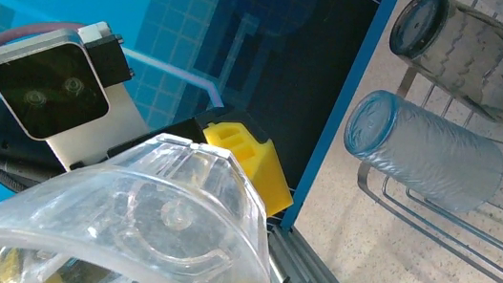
Find the real distance, not the image one, between the frosted cup at column 422, row 150 and the grey cup at column 441, row 41. Use centimetres. Use a full sentence. Answer: The Euclidean distance from the frosted cup at column 422, row 150 to the grey cup at column 441, row 41 measures 9.4 cm.
how long is the thing, the frosted cup at column 422, row 150
Use centimetres. Use a full sentence. Answer: The actual length of the frosted cup at column 422, row 150 is close to 17.2 cm.
Camera distance of the grey cup at column 441, row 41 in centimetres? Use a full sentence. Answer: The grey cup at column 441, row 41 has a depth from the camera of 31.8 cm.
What's the actual width across the frosted cup at column 422, row 150 in centimetres? Use a full sentence. Answer: The span of the frosted cup at column 422, row 150 from edge to edge is 7.2 cm.
